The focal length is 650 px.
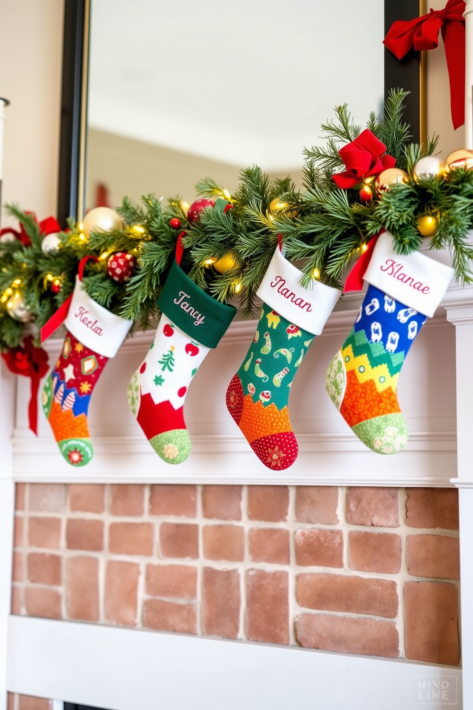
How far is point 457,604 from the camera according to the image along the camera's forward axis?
1.22 m

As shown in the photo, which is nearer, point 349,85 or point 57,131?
point 349,85

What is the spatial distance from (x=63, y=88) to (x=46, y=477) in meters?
1.07

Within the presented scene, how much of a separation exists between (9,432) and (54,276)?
0.51 metres

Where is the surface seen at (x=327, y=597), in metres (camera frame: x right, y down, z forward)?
(0.19, 0.51, 1.36)

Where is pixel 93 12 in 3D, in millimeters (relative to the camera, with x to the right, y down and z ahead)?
(-395, -947, 1794)

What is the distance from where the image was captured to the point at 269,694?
1385 millimetres

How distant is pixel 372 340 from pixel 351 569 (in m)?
0.52

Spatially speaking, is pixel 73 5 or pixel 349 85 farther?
pixel 73 5

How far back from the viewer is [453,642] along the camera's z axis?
122 cm

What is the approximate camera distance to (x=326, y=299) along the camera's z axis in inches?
46.8

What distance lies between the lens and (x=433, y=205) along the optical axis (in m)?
1.08

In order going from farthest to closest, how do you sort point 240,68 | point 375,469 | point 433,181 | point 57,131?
point 57,131 → point 240,68 → point 375,469 → point 433,181

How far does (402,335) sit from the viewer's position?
3.61 ft

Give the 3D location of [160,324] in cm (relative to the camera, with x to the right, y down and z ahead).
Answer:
(-16, -6, 135)

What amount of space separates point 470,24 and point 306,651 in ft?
4.14

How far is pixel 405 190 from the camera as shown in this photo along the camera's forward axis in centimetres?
107

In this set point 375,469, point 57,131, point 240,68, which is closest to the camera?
point 375,469

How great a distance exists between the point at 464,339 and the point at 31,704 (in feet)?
4.71

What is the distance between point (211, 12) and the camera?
1.63m

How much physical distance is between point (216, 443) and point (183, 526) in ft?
0.75

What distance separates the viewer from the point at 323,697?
1325 millimetres

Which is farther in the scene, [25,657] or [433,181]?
[25,657]
